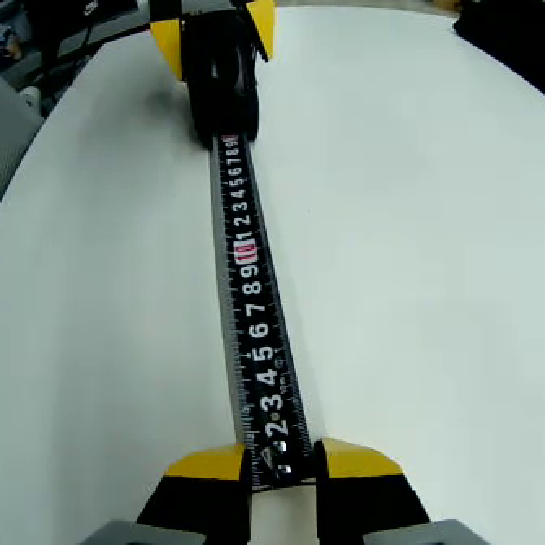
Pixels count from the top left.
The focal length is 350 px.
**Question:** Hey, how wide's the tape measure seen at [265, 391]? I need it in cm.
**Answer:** 2.4

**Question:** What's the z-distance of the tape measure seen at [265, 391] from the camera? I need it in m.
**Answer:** 0.128

